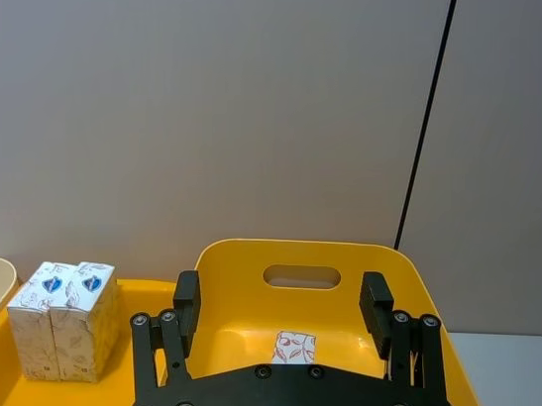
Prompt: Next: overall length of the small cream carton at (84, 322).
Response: 113 mm, roughly.

